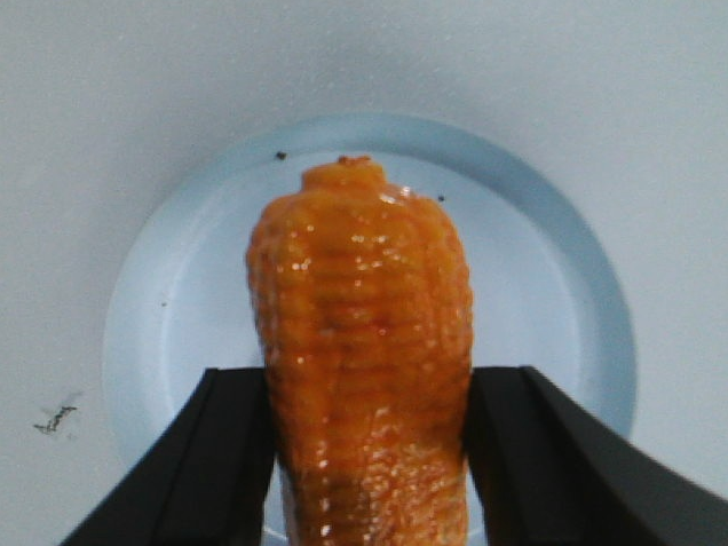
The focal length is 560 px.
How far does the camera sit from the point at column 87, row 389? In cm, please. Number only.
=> 21.7
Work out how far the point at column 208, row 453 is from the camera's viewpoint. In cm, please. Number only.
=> 8.8
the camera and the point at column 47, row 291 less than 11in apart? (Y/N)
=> Y
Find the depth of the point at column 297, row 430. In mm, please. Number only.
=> 103
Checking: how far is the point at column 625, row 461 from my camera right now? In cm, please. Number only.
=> 8.1
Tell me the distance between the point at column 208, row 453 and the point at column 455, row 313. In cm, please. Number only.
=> 5.0
